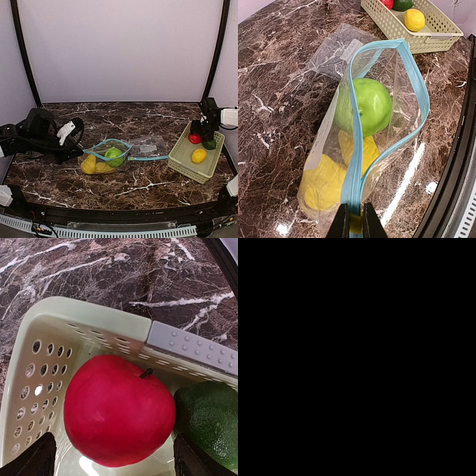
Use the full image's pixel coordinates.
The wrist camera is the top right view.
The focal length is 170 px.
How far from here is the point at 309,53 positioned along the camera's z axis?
0.371m

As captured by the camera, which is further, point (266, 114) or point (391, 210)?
point (266, 114)

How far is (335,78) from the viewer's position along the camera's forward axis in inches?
13.68

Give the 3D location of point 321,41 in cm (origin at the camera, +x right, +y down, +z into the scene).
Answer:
(-8.8, -19.4, 39.3)

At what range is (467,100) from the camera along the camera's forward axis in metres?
0.378

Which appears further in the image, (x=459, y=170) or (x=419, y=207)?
(x=459, y=170)

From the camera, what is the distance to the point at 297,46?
1.240ft

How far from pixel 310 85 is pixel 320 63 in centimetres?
6.2

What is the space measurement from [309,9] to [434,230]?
0.666 metres

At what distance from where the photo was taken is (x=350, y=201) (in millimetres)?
88

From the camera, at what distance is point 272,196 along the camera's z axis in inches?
9.38

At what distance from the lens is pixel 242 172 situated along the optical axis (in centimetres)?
24.4

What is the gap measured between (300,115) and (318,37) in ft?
0.740

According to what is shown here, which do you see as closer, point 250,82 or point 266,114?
point 266,114

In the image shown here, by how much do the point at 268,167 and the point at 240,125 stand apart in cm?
10.6

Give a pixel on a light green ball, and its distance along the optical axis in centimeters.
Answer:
[366, 106], 18.1 centimeters

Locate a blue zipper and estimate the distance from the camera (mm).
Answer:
(358,148), 92 mm

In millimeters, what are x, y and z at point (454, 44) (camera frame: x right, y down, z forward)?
(335, -254, 479)

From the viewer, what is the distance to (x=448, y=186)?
0.922 ft
